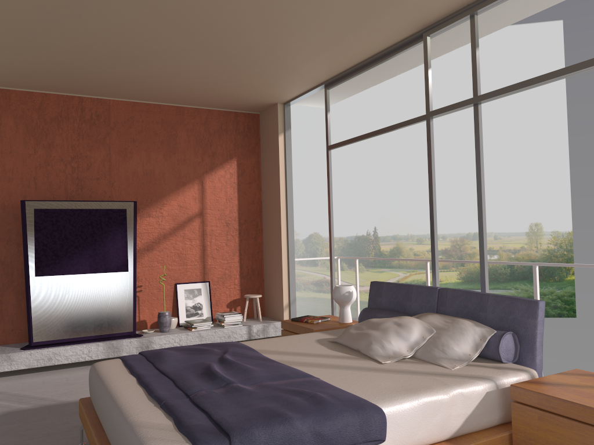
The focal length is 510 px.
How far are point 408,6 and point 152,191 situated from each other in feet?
12.9

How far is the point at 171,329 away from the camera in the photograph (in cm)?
634

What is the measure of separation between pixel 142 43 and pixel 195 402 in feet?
11.3

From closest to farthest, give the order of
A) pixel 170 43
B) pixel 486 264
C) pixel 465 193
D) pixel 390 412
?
pixel 390 412 < pixel 486 264 < pixel 170 43 < pixel 465 193

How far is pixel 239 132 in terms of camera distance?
7160 mm

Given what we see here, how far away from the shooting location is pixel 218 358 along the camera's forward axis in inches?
128

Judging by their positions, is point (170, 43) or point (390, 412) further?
point (170, 43)

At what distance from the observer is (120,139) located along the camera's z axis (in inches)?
252

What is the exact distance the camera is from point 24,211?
5.51 metres

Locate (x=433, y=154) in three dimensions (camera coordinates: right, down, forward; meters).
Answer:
(1.18, -0.59, 4.46)

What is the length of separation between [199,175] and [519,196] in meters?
18.8

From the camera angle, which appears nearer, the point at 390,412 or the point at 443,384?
the point at 390,412

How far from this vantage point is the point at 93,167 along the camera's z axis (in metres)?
6.23

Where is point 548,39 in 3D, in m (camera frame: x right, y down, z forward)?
(10.80, -7.86, 22.09)

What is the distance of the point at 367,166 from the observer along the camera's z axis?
23.4 meters

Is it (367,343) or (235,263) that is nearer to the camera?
(367,343)

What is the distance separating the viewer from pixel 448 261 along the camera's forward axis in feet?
17.5

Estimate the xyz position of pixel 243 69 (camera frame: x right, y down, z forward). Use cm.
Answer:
(-57, -162, 545)

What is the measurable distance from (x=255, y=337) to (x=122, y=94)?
3413mm

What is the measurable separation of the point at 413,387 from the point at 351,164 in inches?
838

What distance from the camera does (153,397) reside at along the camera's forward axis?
101 inches

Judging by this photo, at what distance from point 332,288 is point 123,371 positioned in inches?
124

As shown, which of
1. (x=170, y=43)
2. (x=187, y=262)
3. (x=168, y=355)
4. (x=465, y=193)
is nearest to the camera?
(x=168, y=355)
